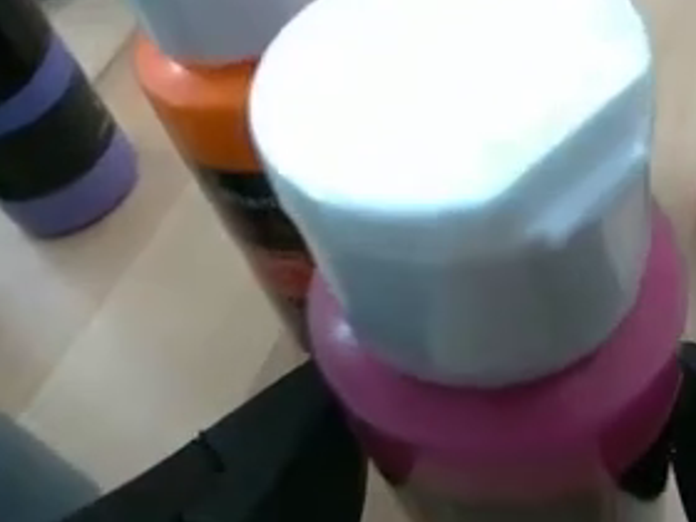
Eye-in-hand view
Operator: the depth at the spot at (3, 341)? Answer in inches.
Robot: It's about 7.3 inches away.
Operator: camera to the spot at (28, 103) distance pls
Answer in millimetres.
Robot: Maybe 175 millimetres.
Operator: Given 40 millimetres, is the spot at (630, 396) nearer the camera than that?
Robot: no
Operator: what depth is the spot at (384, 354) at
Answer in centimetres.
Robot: It's roughly 6.8 centimetres from the lens.
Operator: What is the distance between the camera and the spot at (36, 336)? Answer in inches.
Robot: 7.3 inches from the camera.
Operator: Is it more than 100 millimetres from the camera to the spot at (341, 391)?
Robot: no
